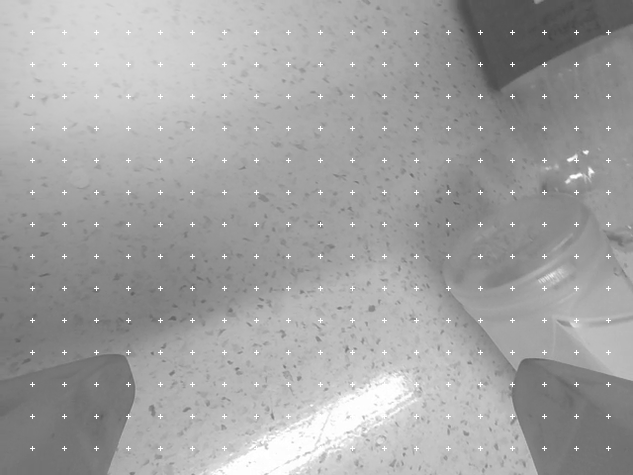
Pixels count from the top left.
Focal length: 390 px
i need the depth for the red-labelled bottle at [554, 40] 7.1 inches
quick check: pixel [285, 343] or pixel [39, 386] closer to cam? pixel [39, 386]
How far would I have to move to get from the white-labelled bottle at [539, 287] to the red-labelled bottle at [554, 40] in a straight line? 4.7 inches
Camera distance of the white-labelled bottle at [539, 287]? 5.9 inches
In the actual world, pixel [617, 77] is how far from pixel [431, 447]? 11.4 inches
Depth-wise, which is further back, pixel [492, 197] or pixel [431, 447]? pixel [492, 197]
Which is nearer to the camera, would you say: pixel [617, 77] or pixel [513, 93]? pixel [513, 93]
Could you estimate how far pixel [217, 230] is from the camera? 6.5 inches
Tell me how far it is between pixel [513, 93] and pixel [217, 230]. 7.9 inches
